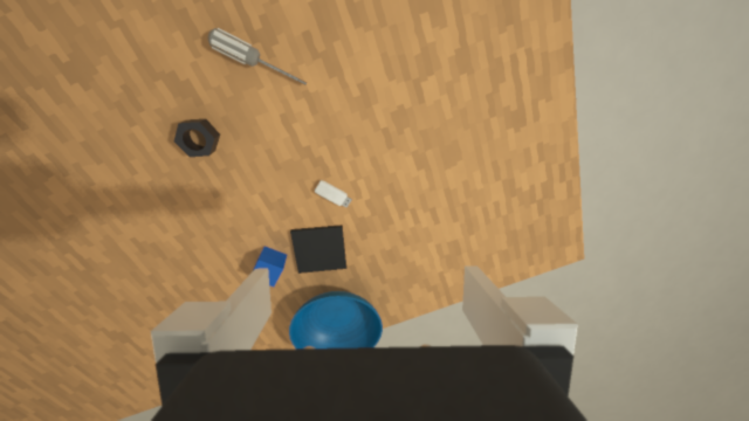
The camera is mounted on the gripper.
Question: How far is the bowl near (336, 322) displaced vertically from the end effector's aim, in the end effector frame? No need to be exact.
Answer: Offset is 213 mm down.

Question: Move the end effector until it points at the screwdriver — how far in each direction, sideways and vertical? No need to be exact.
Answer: Go 127 mm to the left and 166 mm up.

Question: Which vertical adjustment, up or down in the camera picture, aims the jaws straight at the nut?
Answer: Direction: up.

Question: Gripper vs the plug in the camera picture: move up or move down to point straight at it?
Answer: Direction: up.

